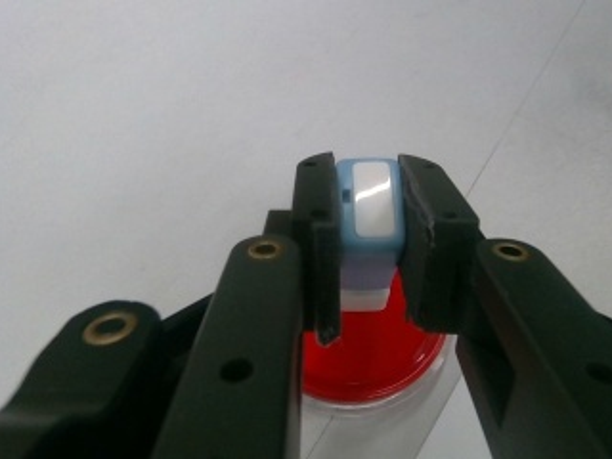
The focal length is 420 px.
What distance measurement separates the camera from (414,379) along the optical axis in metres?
0.138

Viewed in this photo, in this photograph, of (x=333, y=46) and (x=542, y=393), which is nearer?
(x=542, y=393)

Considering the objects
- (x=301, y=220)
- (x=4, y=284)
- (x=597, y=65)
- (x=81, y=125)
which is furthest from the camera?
(x=597, y=65)

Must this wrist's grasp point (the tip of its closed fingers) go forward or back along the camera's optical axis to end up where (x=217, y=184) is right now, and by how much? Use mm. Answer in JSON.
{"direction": "forward", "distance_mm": 87}

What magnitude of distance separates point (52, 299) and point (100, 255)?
0.91 inches

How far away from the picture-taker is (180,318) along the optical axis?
74 mm

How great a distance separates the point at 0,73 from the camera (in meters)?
0.229

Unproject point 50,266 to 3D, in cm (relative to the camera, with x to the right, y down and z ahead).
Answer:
(-10.2, 1.5, 17.3)

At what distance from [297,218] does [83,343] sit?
0.140 ft

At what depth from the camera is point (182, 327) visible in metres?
0.073

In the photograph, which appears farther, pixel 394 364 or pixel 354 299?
pixel 394 364

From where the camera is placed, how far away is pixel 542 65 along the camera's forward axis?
0.240m

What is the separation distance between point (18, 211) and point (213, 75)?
11.4cm

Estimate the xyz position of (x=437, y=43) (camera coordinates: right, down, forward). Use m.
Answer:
(0.081, -0.115, 0.249)

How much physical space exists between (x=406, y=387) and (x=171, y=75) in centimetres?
19.7

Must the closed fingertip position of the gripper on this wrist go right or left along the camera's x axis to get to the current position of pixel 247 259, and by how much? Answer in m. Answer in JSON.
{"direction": "left", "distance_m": 0.023}

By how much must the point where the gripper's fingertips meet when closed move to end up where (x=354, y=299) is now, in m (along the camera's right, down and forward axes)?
(0.001, 0.024, 0.008)

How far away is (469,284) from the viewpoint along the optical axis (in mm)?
80

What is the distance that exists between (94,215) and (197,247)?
49mm

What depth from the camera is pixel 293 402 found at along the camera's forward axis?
0.176 ft

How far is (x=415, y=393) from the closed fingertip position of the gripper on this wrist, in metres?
0.080

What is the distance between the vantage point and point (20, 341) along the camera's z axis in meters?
0.158

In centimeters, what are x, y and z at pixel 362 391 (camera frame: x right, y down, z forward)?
(1.9, 5.3, 13.4)

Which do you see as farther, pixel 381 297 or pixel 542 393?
pixel 381 297

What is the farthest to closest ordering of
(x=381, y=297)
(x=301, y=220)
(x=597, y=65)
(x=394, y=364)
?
(x=597, y=65) → (x=394, y=364) → (x=381, y=297) → (x=301, y=220)

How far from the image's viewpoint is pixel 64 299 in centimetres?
16.6

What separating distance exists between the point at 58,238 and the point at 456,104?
0.203 m
